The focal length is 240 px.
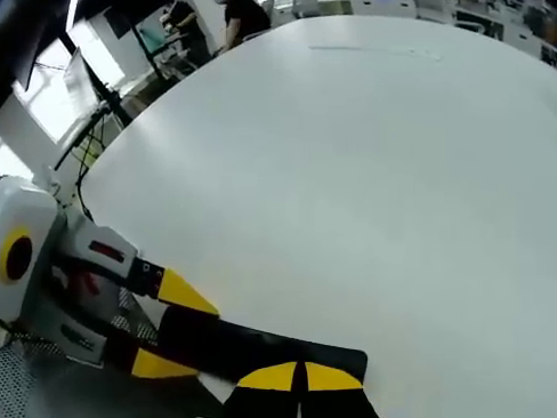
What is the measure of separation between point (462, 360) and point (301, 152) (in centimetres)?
22.6

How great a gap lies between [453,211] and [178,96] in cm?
67.2

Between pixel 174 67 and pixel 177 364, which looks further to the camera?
pixel 174 67

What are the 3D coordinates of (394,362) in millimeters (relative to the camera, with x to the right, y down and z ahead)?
(67, 88, 107)

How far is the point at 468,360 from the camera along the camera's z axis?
0.088 meters

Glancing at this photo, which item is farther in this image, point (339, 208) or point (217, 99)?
point (217, 99)

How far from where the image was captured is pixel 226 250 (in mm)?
197

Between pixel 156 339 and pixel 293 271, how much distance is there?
127mm

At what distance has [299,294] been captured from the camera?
6.08 inches

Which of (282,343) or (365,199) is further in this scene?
(365,199)

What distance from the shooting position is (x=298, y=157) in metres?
0.239

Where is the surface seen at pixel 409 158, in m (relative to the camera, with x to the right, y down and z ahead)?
(0.118, -0.051, 0.195)

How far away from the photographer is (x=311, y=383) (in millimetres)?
72

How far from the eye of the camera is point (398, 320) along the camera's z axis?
0.122 meters

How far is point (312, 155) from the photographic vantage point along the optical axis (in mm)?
233

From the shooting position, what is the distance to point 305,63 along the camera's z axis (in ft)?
1.365

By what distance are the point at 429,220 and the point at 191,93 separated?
60.2cm

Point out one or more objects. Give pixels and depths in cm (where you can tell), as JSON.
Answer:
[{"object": "remote", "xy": [239, 344], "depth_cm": 13.5}, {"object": "person", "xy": [233, 10]}]
